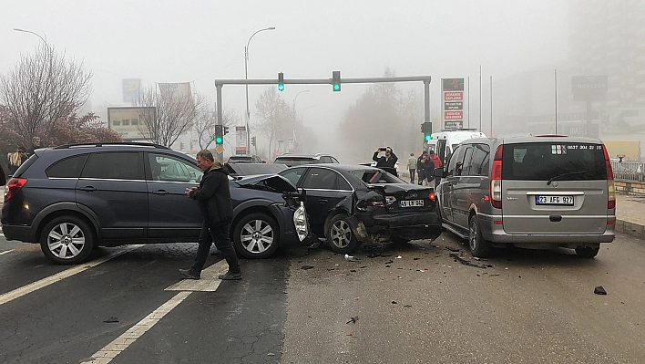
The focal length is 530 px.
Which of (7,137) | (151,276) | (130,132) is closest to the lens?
(151,276)

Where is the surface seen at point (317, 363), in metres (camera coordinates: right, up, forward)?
(-0.04, -1.40, 4.08)

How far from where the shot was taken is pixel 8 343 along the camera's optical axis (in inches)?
180

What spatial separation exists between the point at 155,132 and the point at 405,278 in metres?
31.8

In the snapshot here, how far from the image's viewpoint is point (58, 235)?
25.2 feet

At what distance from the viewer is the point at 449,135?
23.7m

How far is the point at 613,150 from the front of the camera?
1549 inches

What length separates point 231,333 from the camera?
15.7ft

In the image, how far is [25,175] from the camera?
25.2 feet

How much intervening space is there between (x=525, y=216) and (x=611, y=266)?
1554 mm

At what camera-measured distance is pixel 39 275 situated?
7.18 metres

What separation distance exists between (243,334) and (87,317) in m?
1.73

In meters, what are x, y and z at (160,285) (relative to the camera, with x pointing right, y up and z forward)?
(-2.03, -1.29, 6.63)

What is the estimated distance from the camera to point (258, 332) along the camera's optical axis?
4.81 meters

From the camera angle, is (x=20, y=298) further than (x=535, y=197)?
No

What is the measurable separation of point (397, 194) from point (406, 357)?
4.45m

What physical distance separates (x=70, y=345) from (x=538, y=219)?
19.5 ft

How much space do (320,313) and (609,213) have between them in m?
4.59

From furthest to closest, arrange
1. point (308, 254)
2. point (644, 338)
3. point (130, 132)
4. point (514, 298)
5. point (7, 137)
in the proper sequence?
point (130, 132) > point (7, 137) > point (308, 254) > point (514, 298) > point (644, 338)

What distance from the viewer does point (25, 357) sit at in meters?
4.25

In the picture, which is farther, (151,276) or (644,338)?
(151,276)

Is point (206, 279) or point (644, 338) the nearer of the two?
point (644, 338)

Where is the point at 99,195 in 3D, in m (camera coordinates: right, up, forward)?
(-3.26, -0.20, 7.75)
